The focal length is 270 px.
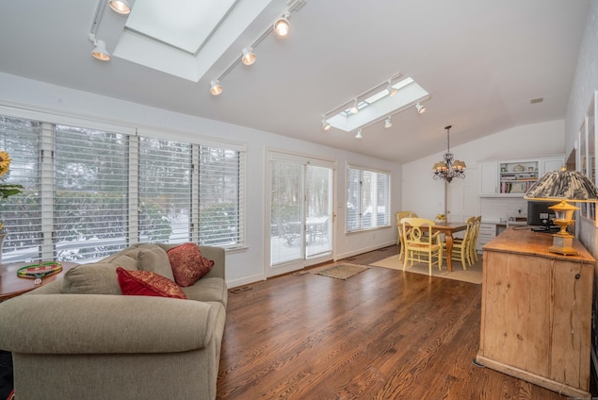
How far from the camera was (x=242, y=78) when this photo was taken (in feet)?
9.34

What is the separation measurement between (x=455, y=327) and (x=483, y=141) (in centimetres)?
570

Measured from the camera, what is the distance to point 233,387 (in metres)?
1.85

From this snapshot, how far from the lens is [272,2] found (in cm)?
194

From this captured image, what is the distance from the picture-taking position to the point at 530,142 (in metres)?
6.21

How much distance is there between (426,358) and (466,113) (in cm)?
434

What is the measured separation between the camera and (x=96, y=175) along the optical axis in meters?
2.77

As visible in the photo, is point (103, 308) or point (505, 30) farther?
point (505, 30)

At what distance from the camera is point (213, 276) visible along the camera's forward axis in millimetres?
2726

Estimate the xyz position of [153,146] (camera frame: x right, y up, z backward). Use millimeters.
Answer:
(-1691, 617, -3164)

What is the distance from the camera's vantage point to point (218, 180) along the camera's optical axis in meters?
3.76

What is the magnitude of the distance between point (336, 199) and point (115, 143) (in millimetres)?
3850

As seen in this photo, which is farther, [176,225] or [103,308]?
[176,225]

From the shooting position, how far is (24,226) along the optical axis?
2412 mm

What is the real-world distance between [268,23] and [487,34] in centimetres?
213

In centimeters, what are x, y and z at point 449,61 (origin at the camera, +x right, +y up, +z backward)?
(168, 154, -305)

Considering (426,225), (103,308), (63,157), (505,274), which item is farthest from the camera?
(426,225)

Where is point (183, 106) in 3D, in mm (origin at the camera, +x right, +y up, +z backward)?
(-1356, 1097, -3197)

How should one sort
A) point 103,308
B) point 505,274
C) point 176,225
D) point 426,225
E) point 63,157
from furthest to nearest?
point 426,225
point 176,225
point 63,157
point 505,274
point 103,308

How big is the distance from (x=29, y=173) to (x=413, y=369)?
11.9ft

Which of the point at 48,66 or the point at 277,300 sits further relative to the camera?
the point at 277,300

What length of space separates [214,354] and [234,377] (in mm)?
713

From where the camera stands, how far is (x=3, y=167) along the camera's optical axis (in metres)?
1.86
